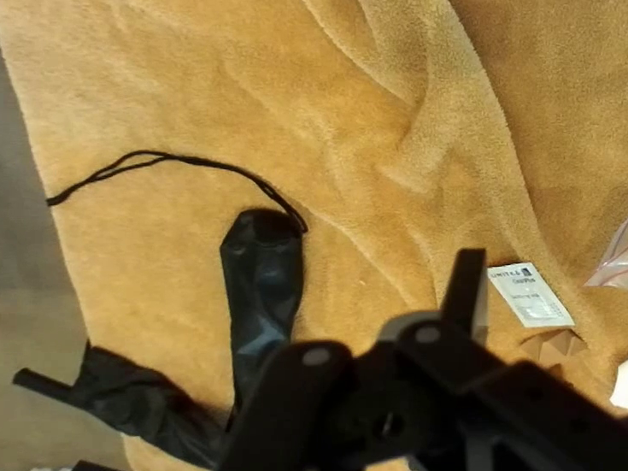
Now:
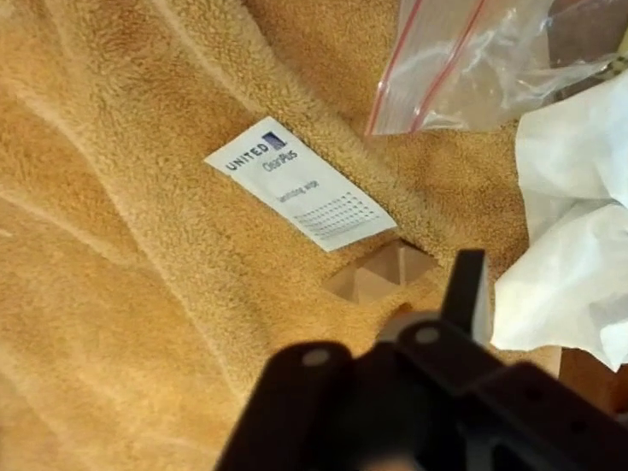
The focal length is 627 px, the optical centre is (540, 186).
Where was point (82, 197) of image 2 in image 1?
[413, 275]
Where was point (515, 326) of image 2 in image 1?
[623, 393]
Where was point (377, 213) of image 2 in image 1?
[565, 316]
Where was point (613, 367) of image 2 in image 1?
out of view
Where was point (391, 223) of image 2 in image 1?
[571, 322]
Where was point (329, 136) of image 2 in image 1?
[555, 276]
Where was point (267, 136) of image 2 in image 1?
[523, 269]
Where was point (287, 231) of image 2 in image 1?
[508, 312]
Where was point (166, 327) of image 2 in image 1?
hidden
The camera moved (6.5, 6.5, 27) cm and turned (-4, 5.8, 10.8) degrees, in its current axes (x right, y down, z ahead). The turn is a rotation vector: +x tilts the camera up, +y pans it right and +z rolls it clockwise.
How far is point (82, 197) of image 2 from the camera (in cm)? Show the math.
In image 1: (413, 275)
Lens distortion: small
Corrected for the turn = (413, 275) rotated by (4, -5.8, -10.8) degrees = (362, 261)
Parallax in x = 362 - 82 = 280 px
Pixels from centre = 362 - 540 = -178 px
Depth = (focal length * move right - pixels from centre * move ahead) / parallax = (627 * 6.5 - (-178) * 27) / 280 = (4075.5 - (-4806)) / 280 = 8881.5 / 280 = 31.7 cm
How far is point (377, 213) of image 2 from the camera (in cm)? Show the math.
In image 1: (565, 316)
Lens distortion: small
Corrected for the turn = (565, 316) rotated by (4, -5.8, -10.8) degrees = (521, 270)
Parallax in x = 521 - 377 = 144 px
Pixels from centre = 521 - 540 = -19 px
Depth = (focal length * move right - pixels from centre * move ahead) / parallax = (627 * 6.5 - (-19) * 27) / 144 = (4075.5 - (-513)) / 144 = 4588.5 / 144 = 31.9 cm
